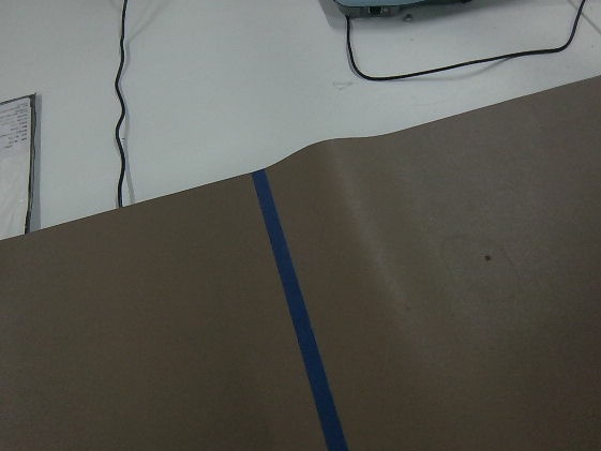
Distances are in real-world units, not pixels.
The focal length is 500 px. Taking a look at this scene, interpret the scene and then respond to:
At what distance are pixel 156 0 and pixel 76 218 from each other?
351 mm

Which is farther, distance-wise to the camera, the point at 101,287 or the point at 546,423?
the point at 101,287

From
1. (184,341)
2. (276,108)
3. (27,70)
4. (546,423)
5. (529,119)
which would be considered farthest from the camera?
(27,70)

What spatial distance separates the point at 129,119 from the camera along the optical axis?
559 millimetres

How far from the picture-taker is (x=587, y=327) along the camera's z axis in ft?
0.912

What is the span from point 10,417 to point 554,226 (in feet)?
1.136

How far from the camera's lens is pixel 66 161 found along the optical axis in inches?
21.00

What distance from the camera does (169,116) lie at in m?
0.555

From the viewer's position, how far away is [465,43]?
0.569 meters

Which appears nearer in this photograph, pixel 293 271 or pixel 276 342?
pixel 276 342

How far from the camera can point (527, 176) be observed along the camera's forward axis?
0.337 m

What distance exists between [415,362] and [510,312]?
63 millimetres

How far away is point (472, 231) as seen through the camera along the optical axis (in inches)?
12.50

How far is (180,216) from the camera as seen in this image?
34.7 cm

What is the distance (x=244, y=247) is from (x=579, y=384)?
0.206 m

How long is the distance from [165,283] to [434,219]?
0.179 meters

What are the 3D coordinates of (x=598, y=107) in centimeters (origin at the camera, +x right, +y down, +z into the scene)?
(21.4, -8.5, 36.2)

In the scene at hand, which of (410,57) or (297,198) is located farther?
(410,57)

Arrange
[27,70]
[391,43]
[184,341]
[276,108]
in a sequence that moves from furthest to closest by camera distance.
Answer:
[27,70] → [391,43] → [276,108] → [184,341]

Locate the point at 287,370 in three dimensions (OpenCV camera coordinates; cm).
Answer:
(-0.7, 8.2, 28.1)

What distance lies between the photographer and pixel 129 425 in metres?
0.273

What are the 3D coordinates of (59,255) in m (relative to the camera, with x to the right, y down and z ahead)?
(-0.166, 0.021, 0.340)

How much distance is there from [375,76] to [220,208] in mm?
293
